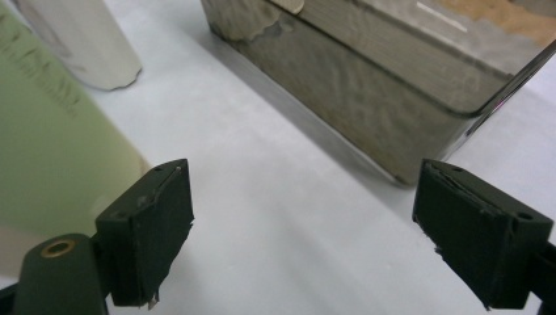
What's the distance between the green bottle at (45, 138) and the tray at (354, 84) in inches? Digits only.
5.8
what is distance of the tray at (354, 84) to the camera
In inches, please. Digits only.
6.6
Find the real distance, not the image one, between the surface at (447, 83) and the surface at (102, 32). In inches, please. Digits only.
11.3
